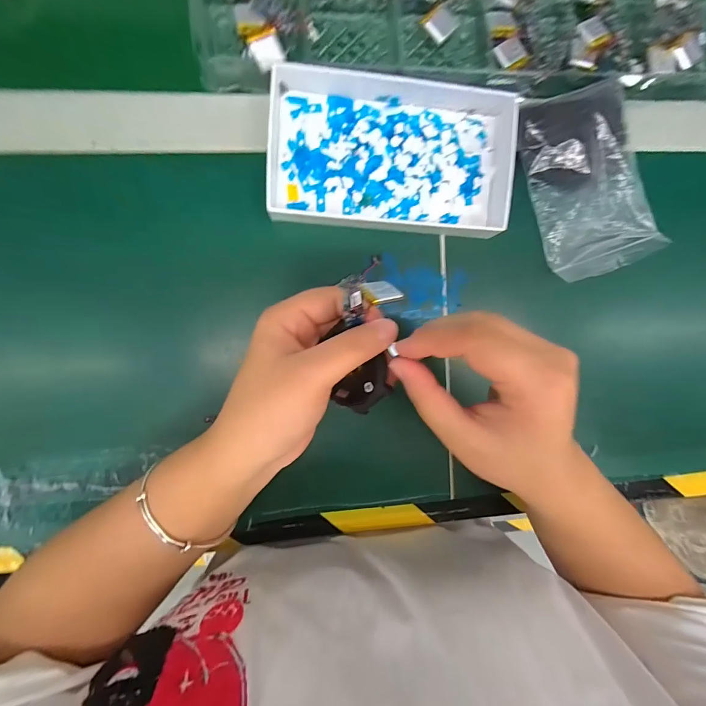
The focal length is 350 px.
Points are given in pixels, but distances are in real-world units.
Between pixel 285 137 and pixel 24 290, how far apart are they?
0.50 m

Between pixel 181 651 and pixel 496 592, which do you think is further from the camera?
pixel 496 592

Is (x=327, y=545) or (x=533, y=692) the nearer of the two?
(x=533, y=692)

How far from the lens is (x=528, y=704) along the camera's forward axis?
15.0cm

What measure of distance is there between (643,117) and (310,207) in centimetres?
75.3

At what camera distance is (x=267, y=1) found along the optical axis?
9.78 inches

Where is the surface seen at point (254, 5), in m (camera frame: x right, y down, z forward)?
(-0.071, -0.249, 0.247)

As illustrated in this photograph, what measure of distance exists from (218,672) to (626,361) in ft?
1.63

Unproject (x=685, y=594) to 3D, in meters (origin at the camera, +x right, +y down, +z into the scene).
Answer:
(0.223, 0.161, 0.238)

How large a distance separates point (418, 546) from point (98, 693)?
18.5 cm

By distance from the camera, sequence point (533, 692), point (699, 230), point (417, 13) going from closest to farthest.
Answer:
point (533, 692) < point (417, 13) < point (699, 230)

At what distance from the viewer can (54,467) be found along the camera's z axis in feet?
0.86

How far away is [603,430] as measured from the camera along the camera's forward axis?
0.46m

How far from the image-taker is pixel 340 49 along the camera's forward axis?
26.4 cm

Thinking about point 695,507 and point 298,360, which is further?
point 695,507

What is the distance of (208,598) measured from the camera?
19.6 centimetres

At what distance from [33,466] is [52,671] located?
0.449ft

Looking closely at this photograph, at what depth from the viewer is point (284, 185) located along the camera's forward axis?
0.861 ft

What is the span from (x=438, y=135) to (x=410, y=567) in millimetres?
308

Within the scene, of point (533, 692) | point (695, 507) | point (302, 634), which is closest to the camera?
point (533, 692)

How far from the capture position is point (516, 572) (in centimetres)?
21.9

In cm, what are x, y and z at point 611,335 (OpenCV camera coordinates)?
(32.4, -2.2, 44.2)

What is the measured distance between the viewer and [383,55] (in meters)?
0.27
